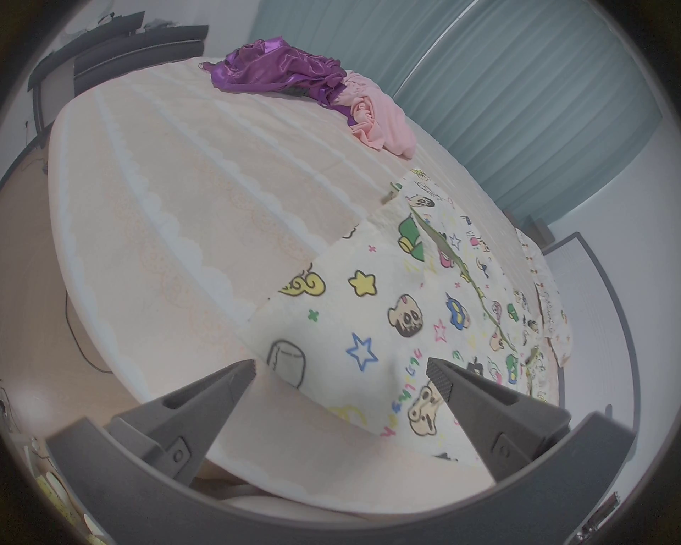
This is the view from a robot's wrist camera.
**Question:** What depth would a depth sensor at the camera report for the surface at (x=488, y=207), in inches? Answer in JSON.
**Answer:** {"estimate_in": 27.1}

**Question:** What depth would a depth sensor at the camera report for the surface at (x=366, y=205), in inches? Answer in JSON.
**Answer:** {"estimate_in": 8.1}

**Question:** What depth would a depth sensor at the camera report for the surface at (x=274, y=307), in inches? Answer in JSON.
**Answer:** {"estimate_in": 4.3}

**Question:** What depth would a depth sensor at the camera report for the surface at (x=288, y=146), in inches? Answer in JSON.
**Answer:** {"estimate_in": 7.8}

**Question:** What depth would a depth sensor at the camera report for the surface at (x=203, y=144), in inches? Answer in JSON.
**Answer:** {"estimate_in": 5.5}

